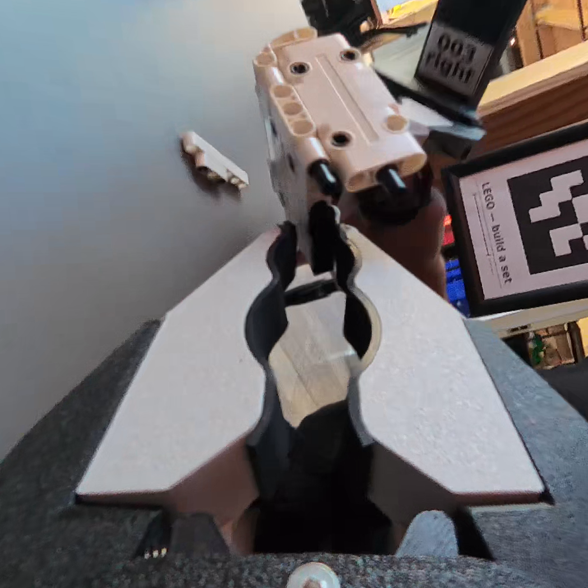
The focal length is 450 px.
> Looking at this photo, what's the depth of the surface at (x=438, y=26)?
25.5 centimeters
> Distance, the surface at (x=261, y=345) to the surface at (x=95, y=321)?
8.1 centimeters
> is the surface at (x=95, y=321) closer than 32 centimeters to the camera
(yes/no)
yes
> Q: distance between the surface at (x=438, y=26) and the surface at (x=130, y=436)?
27.8 centimeters
